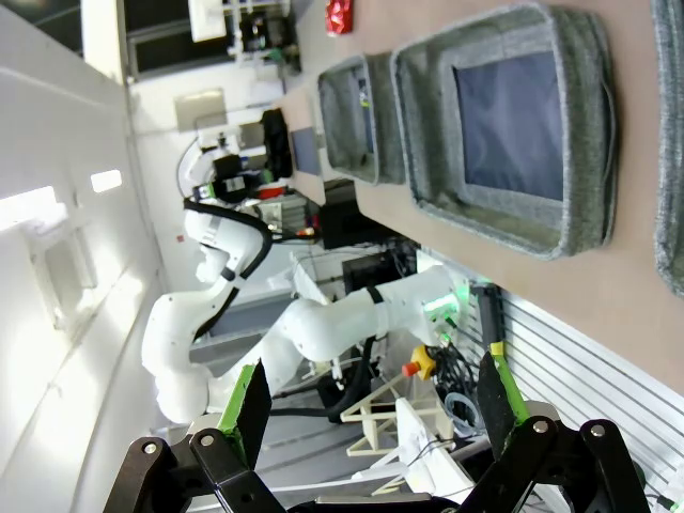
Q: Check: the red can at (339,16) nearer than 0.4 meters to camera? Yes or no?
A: No.
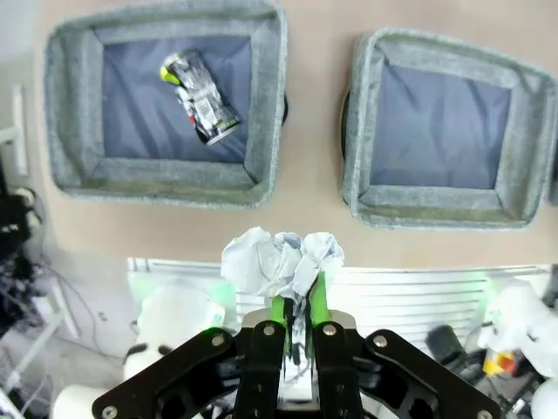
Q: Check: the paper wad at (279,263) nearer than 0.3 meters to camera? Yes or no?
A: Yes.
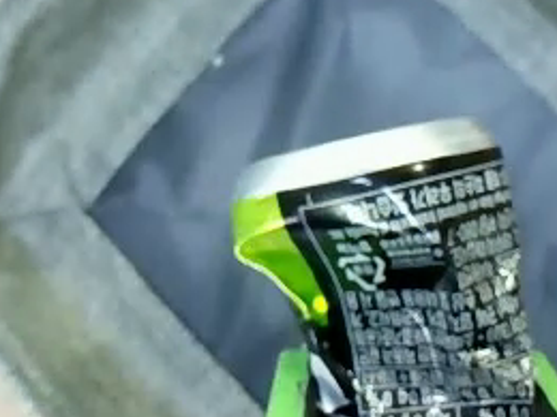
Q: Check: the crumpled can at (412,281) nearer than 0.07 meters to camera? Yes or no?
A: No.
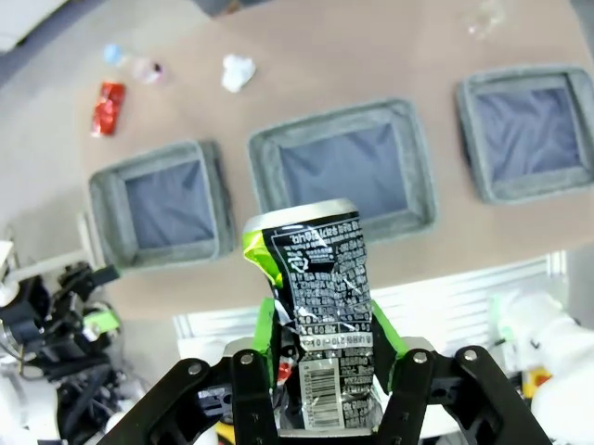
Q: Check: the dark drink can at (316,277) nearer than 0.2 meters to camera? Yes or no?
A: Yes.
